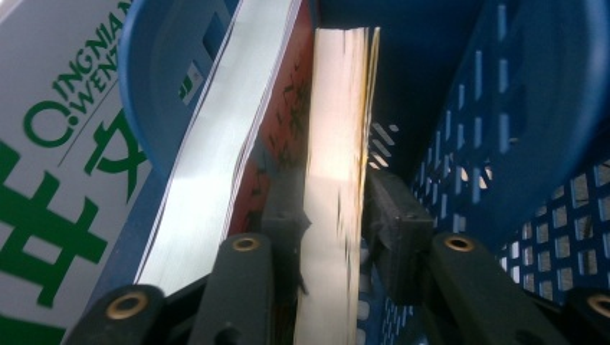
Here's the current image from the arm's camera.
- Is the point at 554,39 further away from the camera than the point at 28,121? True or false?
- false
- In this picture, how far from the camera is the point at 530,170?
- 0.061 m
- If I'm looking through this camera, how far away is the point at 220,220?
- 0.066 m
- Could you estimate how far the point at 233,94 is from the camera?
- 0.089 m
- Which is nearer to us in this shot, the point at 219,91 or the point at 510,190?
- the point at 510,190
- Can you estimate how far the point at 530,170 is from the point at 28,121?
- 0.137 m
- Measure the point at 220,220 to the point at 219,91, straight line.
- 0.041 m
